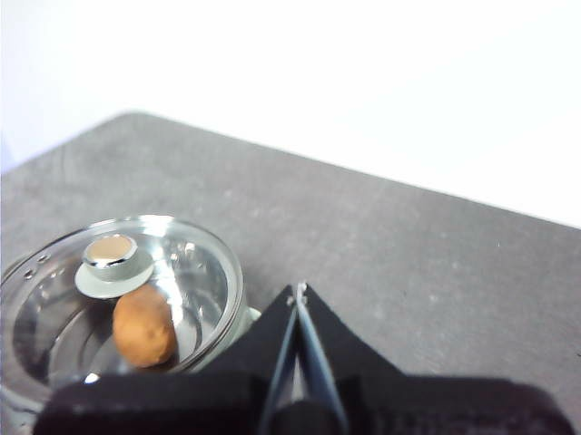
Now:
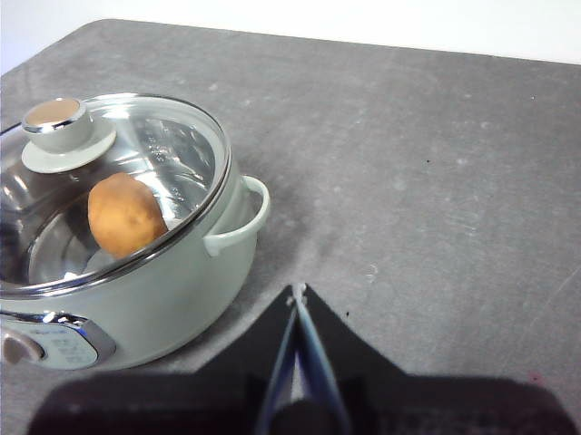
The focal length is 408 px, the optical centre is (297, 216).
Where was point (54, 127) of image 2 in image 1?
[109, 264]
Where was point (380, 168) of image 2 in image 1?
[364, 294]
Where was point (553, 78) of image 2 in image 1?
[518, 228]
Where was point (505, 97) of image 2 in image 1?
[475, 241]
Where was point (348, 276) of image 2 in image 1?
hidden
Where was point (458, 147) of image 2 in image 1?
[432, 283]
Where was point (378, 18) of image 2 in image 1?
[375, 154]
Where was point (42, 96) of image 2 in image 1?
[74, 180]
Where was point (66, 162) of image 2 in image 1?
[110, 290]
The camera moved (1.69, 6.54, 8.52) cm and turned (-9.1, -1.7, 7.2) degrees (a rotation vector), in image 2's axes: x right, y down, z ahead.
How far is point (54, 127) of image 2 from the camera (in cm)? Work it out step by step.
Match in image 1: (109, 264)
Lens distortion: small
With the camera's turn undone = (109, 264) rotated by (9.1, 1.7, -7.2) degrees = (129, 221)
Shift in y = 221 - 127 = 94 px
Pixels from centre = 221 - 216 = 5 px
Depth = (focal length * move down - pixels from centre * move ahead) / shift = (408 * 6.54 - 5 * 8.52) / 94 = (2668.32 - 42.6) / 94 = 2625.72 / 94 = 27.9 cm
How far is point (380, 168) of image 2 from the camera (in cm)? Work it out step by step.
Match in image 1: (364, 294)
Lens distortion: small
With the camera's turn undone = (364, 294) rotated by (9.1, 1.7, -7.2) degrees = (380, 219)
Shift in y = 219 - 168 = 51 px
Pixels from centre = 219 - 216 = 3 px
Depth = (focal length * move down - pixels from centre * move ahead) / shift = (408 * 6.54 - 3 * 8.52) / 51 = (2668.32 - 25.56) / 51 = 2642.76 / 51 = 51.8 cm
